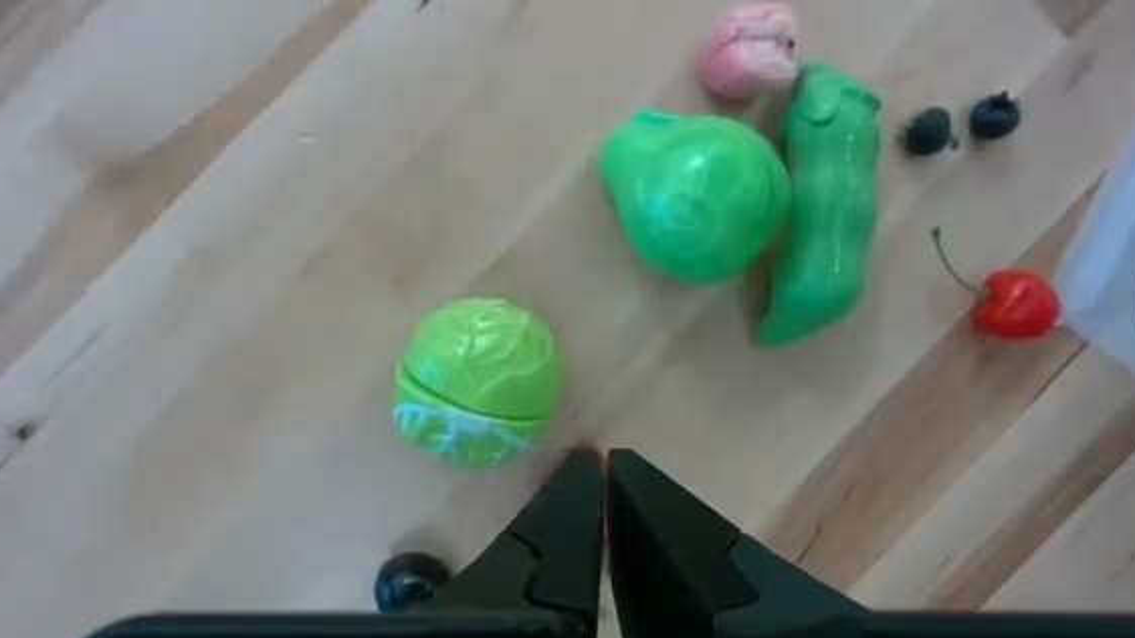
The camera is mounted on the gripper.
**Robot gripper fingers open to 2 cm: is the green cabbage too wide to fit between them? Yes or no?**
yes

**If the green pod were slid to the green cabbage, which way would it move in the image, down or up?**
down

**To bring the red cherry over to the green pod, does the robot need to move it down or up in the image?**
up

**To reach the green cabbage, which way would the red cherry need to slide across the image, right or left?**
left

